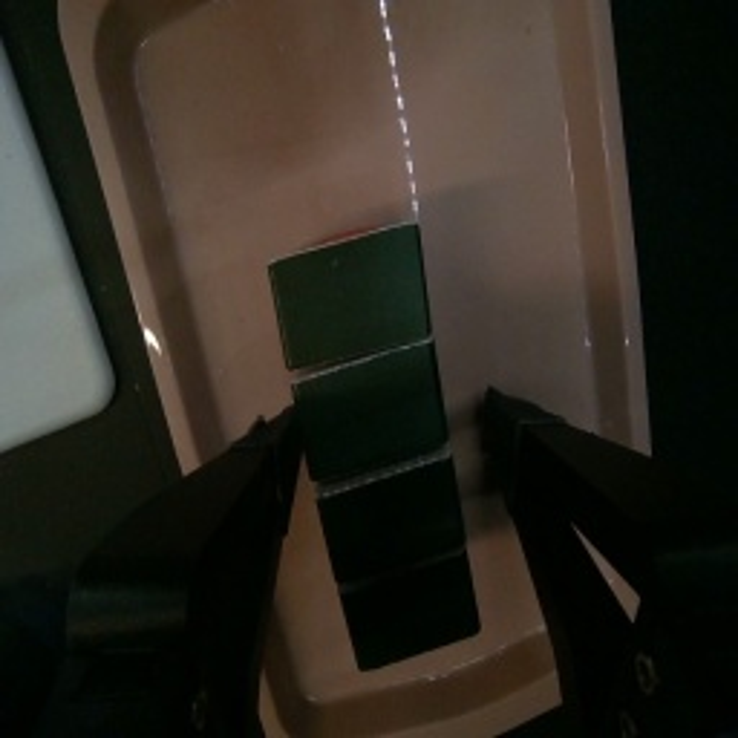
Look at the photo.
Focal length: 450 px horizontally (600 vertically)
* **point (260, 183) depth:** 5.6 inches
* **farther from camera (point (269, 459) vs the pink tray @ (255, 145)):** the pink tray @ (255, 145)
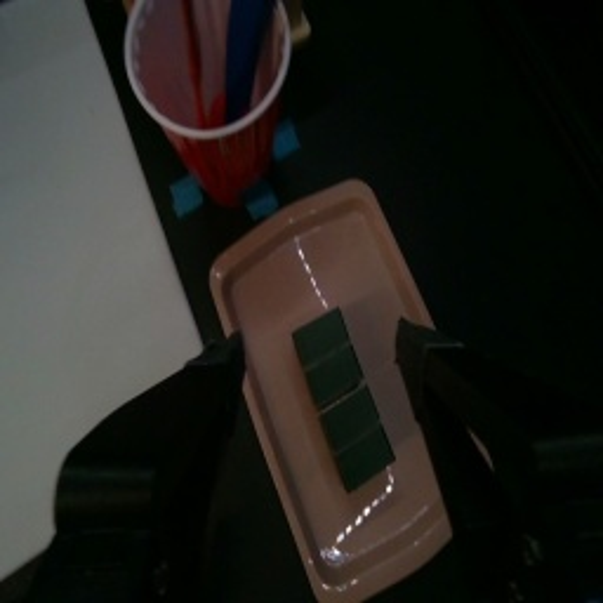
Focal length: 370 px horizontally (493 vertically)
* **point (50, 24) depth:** 12.6 inches
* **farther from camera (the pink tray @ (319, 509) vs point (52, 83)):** point (52, 83)
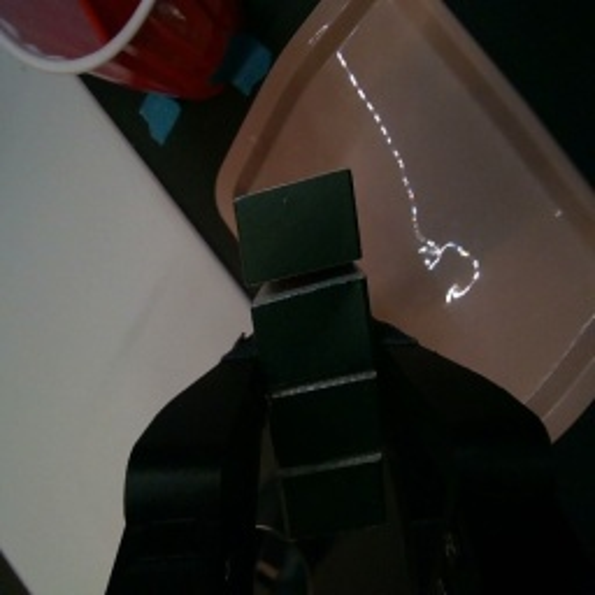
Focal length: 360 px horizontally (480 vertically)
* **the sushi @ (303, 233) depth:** 4.0 inches
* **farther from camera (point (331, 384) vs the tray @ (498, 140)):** the tray @ (498, 140)
